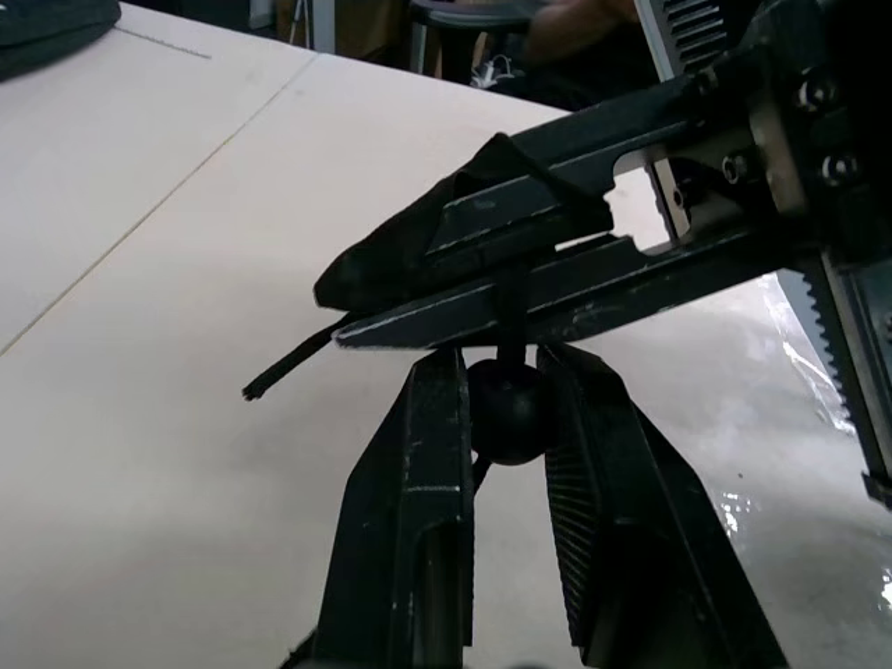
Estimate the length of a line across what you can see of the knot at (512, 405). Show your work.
Real size: about 1.6 cm
Edges: (510, 364), (516, 464)
Size in pixels = sqrt((516 - 510)^2 + (464 - 364)^2) = 100 px
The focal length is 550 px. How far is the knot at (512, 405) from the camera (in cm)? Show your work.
Depth = focal length * real size / size in pixels = 550 * 1.6 / 100 = 8.8 cm
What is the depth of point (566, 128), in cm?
8.2
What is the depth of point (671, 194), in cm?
10.6
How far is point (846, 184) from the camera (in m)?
0.076
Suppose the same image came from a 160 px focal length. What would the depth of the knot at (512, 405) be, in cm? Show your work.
Depth = focal length * real size / size in pixels = 160 * 1.6 / 100 = 2.6 cm
